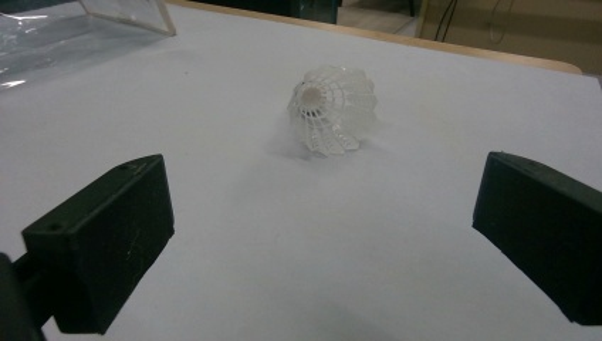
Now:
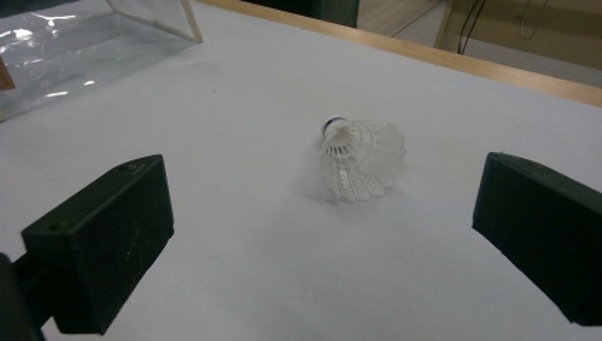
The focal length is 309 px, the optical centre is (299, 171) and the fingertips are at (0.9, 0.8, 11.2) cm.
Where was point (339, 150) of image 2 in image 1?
[312, 113]
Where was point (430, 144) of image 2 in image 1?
[404, 106]
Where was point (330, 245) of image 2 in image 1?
[303, 194]
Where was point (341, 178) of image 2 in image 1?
[314, 136]
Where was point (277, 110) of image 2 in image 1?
[250, 85]
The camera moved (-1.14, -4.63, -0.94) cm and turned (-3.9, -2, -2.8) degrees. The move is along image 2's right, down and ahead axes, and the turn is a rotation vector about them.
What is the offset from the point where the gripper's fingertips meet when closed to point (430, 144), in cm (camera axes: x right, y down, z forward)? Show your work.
Same point in image 1: (404, 106)
Lens distortion: small
Without the rotation = (404, 106) rotated by (3.9, 2, 2.8) degrees = (422, 88)
Parallax in y = 88 - 144 = -56 px
Pixels from centre = 88 - 171 = -83 px
Depth = (focal length * move down - pixels from centre * move ahead) / parallax = (309 * (-4.63) - (-83) * (-0.94)) / (-56) = (-1430.67 - 78.02) / (-56) = -1508.69 / (-56) = 26.9 cm
Right of the camera = (x - centre x) * depth / focal length = (430 - 299) * 26.9 / 309 = 11.4 cm
Down from the camera = (y - centre y) * depth / focal length = (144 - 171) * 26.9 / 309 = -2.4 cm
From the fingertips = (right, down, depth) - fingertips = (11.4, -2.4, 26.9) - (0.9, 0.8, 11.2) = (10.5, -3.2, 15.7) cm
Between the fingers? no
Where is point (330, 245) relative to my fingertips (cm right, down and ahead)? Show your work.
Same point in image 1: (303, 194)
Lens distortion: small
Without the rotation = (303, 194) rotated by (3.9, 2, 2.8) degrees = (313, 173)
Parallax in y = 173 - 245 = -72 px
Pixels from centre = 173 - 171 = 2 px
Depth = (focal length * move down - pixels from centre * move ahead) / parallax = (309 * (-4.63) - 2 * (-0.94)) / (-72) = (-1430.67 - (-1.88)) / (-72) = -1428.79 / (-72) = 19.8 cm
Right of the camera = (x - centre x) * depth / focal length = (330 - 299) * 19.8 / 309 = 2.0 cm
Down from the camera = (y - centre y) * depth / focal length = (245 - 171) * 19.8 / 309 = 4.7 cm
From the fingertips = (right, down, depth) - fingertips = (2.0, 4.7, 19.8) - (0.9, 0.8, 11.2) = (1.1, 3.9, 8.6) cm
Between the fingers? no
